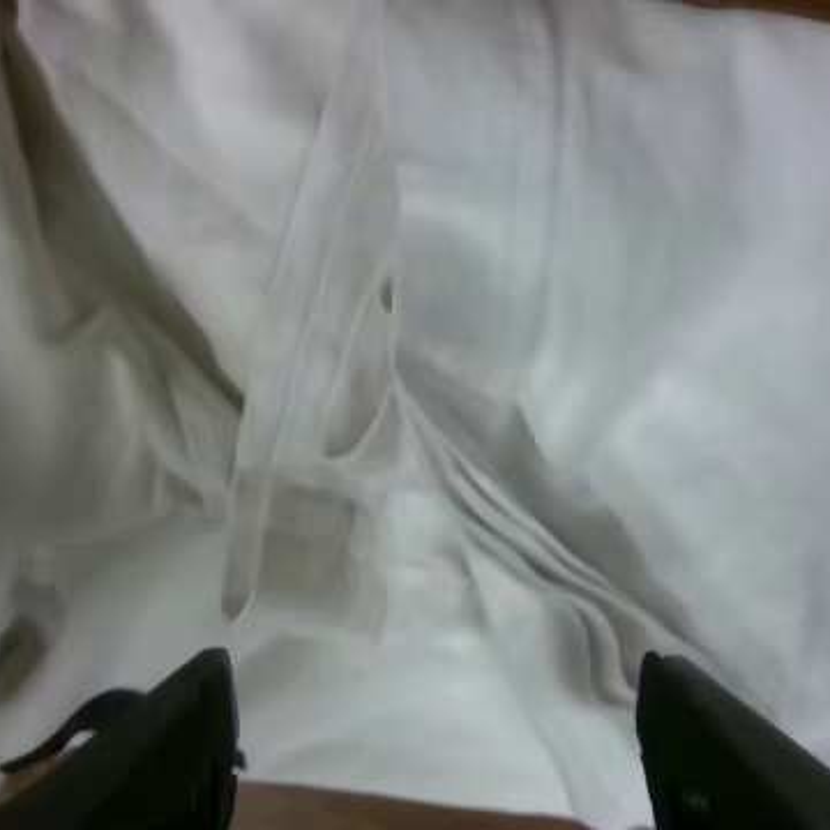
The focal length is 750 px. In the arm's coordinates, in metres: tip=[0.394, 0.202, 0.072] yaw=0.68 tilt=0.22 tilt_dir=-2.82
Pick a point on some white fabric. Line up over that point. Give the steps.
White fabric: pixel (669, 300)
Going straight down, the gripper lands at: (524, 461)
Error right in the picture: about 0.028 m
Error up in the picture: about 0.036 m
Picture right, in the arm's axes = (cos(yaw), sin(yaw)) = (cos(0.68), sin(0.68)) = (0.778, 0.629)
Picture up, in the arm's axes = (-sin(yaw), cos(yaw)) = (-0.629, 0.778)
Move = error right * picture right + error up * picture up = 0.028 * (0.778, 0.629) + 0.036 * (-0.629, 0.778) = (-0.001, 0.046) m
New position = tip + move = (0.394, 0.202) + (-0.001, 0.046) = (0.393, 0.248) m
Length of the move = sqrt((-0.001)^2 + 0.046^2) = 0.046 m
Lined up to begin with (within 0.02 m)? 0.046 >= 0.02, so no
